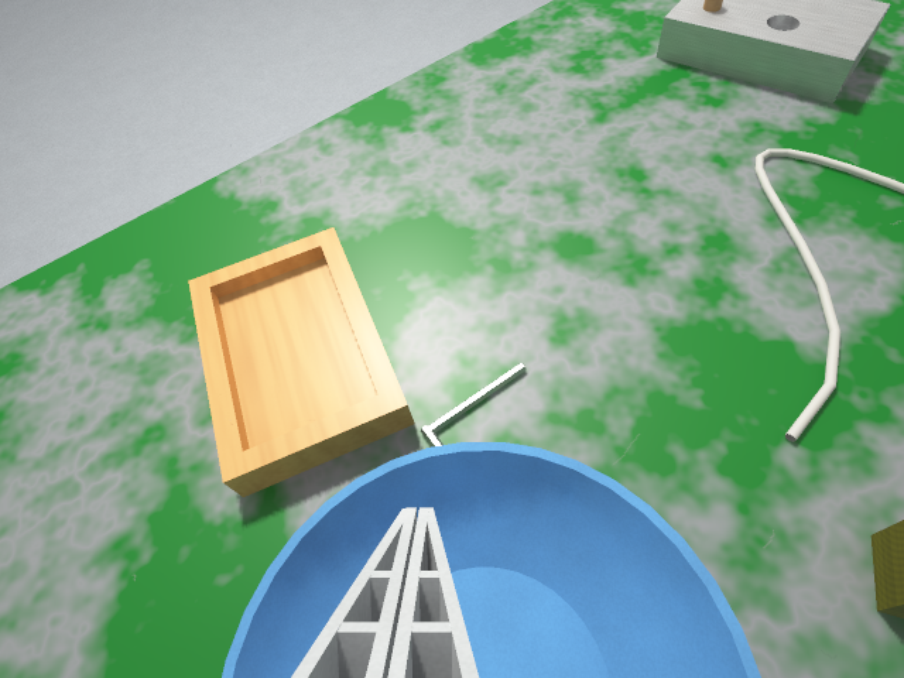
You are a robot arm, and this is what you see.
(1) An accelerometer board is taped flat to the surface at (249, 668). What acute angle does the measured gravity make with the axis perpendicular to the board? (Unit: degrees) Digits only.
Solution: 62
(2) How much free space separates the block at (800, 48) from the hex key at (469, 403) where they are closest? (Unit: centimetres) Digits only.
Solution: 22.7
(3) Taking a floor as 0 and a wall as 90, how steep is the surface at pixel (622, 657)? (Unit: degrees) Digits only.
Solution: 33
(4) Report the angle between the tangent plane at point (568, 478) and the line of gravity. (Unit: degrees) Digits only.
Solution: 28
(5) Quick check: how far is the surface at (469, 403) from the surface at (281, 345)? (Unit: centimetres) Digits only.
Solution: 8.4
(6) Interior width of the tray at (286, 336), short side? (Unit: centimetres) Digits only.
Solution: 5.2
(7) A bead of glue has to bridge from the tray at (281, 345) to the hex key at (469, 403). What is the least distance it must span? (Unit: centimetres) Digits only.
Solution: 0.5
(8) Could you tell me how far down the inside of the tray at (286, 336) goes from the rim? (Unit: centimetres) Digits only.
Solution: 0.8
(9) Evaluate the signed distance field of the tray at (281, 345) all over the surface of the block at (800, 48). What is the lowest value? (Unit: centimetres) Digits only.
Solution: 22.8
